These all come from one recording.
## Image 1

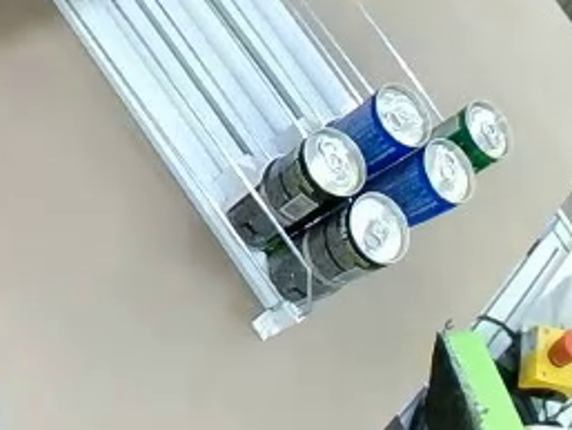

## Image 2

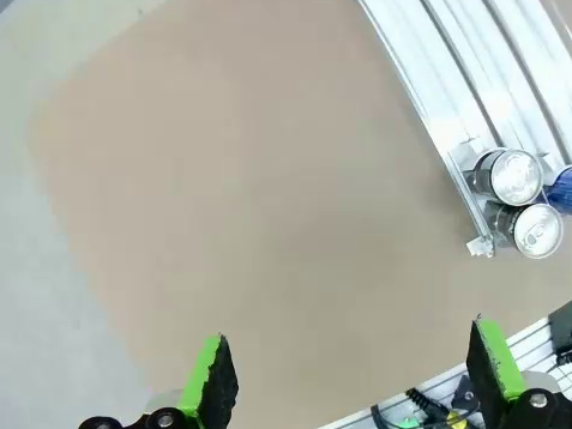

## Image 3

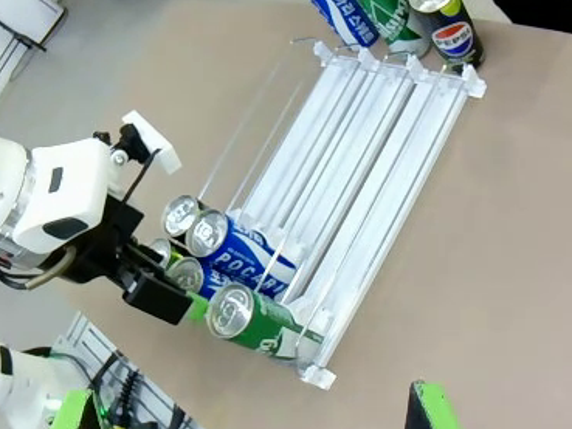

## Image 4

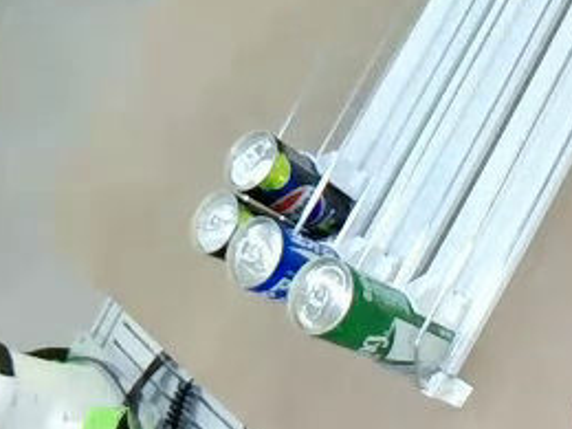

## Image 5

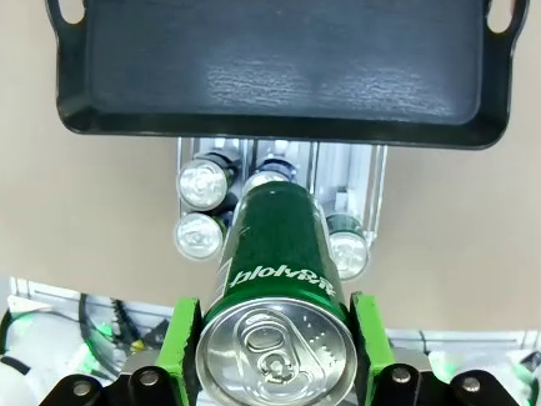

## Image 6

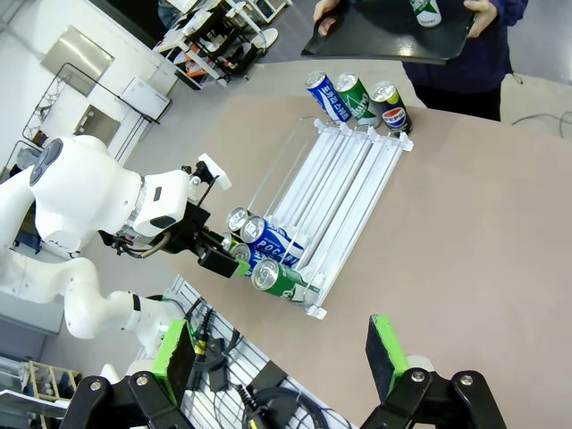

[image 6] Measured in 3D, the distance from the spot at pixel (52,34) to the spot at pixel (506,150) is 462.2 centimetres.
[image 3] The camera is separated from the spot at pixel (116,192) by 43.7 centimetres.
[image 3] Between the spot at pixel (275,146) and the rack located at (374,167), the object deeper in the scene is the spot at pixel (275,146).
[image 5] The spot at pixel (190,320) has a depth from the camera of 13.0 centimetres.
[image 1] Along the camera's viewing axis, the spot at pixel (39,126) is 58.4 centimetres out.
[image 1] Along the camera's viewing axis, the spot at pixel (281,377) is 62.7 centimetres out.
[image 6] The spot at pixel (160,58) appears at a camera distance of 385.8 centimetres.
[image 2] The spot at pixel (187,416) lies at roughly 10.3 centimetres from the camera.
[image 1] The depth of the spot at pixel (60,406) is 52.4 centimetres.
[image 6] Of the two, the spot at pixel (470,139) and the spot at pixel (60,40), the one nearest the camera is the spot at pixel (470,139).
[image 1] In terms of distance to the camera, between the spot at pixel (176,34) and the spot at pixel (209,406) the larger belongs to the spot at pixel (176,34).
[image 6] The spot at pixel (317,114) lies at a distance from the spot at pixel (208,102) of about 270.3 centimetres.
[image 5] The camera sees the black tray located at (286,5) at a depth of 35.4 centimetres.
